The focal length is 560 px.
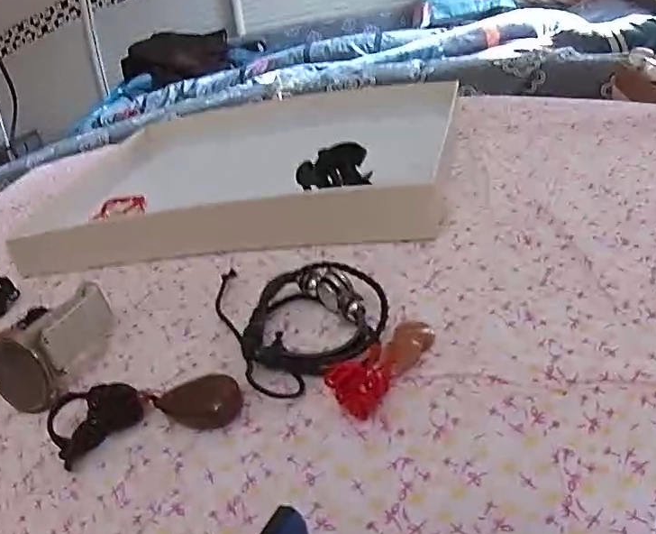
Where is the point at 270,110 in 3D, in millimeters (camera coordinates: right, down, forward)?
(-62, -155, 540)

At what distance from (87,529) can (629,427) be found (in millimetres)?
202

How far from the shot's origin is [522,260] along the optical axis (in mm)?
267

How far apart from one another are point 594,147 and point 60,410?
0.398 meters

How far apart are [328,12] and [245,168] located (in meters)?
2.524

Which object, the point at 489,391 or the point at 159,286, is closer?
the point at 489,391

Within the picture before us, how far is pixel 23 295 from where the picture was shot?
0.373m

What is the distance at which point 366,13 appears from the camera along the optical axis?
261.8 centimetres

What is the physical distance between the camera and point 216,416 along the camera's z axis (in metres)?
0.209

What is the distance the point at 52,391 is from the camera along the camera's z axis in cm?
24.5

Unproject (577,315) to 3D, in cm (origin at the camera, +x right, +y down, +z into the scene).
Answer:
(10.6, 1.9, 22.1)

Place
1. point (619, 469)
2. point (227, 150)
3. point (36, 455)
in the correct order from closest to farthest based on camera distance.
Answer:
1. point (619, 469)
2. point (36, 455)
3. point (227, 150)

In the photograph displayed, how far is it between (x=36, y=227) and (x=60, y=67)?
10.851 feet

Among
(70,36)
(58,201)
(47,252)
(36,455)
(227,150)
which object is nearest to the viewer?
(36,455)

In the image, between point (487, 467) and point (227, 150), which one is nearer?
point (487, 467)

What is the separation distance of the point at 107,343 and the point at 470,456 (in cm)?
20.5

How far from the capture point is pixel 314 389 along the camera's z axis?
0.217 m

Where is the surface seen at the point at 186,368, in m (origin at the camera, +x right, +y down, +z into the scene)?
(-0.067, 0.044, 0.249)

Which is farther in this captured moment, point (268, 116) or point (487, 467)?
point (268, 116)

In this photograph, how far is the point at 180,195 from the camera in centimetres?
45.1

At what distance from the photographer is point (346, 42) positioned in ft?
5.501

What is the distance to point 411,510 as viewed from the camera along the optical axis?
158 millimetres

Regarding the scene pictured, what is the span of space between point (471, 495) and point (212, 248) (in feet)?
0.755
